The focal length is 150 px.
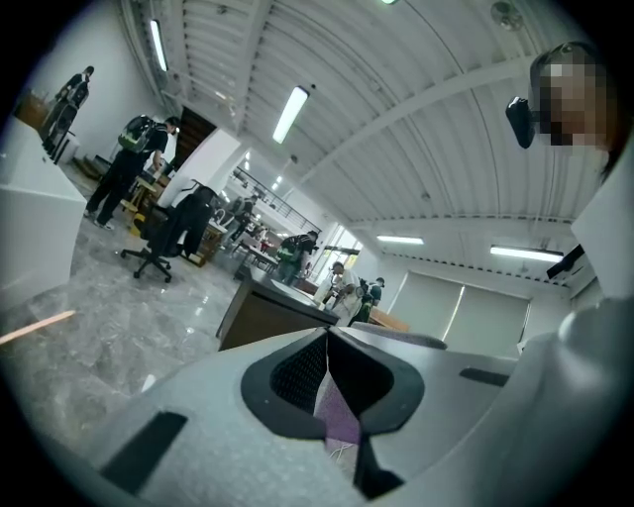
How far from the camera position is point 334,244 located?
5362mm

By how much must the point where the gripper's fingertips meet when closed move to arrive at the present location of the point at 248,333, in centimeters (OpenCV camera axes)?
(-48.8, 46.6, 74.3)

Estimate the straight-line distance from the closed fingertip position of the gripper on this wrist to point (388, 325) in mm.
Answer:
4139

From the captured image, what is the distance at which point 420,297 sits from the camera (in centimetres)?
373.0

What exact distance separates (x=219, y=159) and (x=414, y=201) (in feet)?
14.406

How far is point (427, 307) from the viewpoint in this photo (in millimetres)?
3453

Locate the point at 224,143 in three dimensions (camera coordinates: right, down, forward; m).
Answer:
(-2.355, -2.681, 2.755)

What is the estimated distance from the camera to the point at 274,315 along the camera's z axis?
93.9 cm

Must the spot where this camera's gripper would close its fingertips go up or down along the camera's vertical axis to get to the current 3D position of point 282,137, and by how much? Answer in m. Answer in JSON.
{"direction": "up", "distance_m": 1.914}

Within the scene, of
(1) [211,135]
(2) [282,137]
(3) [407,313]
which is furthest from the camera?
(3) [407,313]

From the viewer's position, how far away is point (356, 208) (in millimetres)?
3583

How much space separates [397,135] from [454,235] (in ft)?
7.116

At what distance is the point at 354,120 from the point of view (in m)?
1.535

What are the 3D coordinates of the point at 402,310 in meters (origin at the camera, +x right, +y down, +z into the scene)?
(2.369, 1.670, 3.944)

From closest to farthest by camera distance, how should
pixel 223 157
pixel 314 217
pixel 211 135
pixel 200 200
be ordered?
pixel 200 200 → pixel 211 135 → pixel 223 157 → pixel 314 217

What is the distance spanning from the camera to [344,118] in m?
1.568

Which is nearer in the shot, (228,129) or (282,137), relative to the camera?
(282,137)

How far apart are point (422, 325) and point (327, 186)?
14.130ft

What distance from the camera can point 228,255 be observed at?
309.0 cm

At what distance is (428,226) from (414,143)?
5.199 feet

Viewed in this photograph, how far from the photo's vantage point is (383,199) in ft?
8.959

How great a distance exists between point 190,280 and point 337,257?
4.355 metres

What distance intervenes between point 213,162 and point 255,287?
385.4 cm

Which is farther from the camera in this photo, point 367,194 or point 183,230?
point 367,194

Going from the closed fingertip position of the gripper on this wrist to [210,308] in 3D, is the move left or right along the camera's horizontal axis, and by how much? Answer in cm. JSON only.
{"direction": "left", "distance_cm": 127.9}

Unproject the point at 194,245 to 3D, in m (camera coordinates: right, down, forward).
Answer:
(-1.440, -0.098, 1.399)

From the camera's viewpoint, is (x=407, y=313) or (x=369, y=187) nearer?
(x=369, y=187)
